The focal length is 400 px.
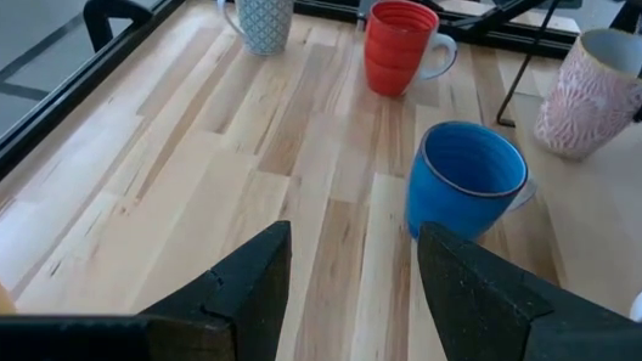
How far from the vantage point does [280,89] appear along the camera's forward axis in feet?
1.737

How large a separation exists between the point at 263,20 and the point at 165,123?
7.68 inches

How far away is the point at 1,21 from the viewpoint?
2.168 m

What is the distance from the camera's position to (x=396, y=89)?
52.5 centimetres

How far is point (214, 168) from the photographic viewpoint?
16.69 inches

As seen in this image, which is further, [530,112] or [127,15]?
[127,15]

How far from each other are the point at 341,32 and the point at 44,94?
1.714 meters

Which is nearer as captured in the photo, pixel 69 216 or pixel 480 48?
pixel 69 216

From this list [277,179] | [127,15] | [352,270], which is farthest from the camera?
[127,15]

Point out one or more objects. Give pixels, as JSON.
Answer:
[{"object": "blue mug", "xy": [466, 180]}]

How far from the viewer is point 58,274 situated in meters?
0.330

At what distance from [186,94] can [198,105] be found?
1.14 inches

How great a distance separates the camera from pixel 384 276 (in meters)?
0.356

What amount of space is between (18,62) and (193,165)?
2.098m

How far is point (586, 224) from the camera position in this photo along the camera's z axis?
0.358m

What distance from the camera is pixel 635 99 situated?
0.335 meters

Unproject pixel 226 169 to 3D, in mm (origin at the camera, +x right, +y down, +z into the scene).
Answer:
(-101, -12, 425)

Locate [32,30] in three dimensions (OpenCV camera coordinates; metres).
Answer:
(-1.582, -0.819, 2.129)
